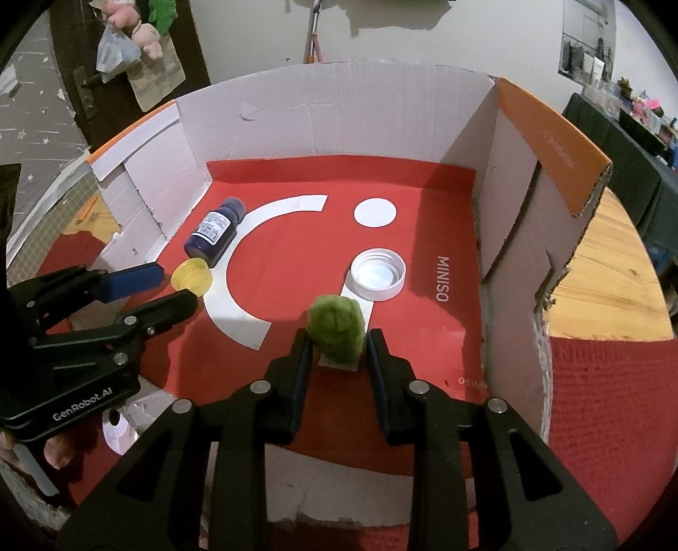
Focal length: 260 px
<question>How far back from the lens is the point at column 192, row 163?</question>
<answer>22.7cm</answer>
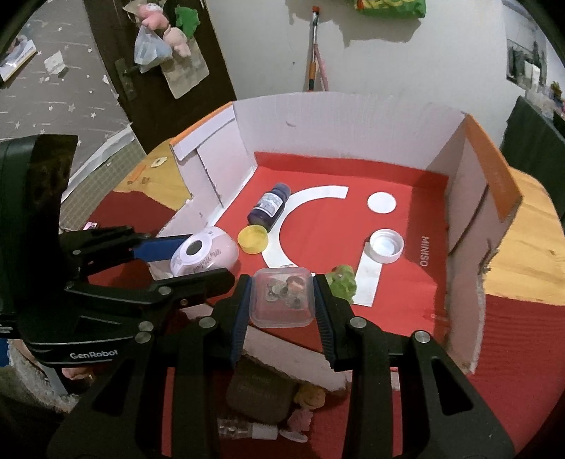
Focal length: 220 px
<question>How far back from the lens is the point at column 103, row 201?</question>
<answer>42.8cm</answer>
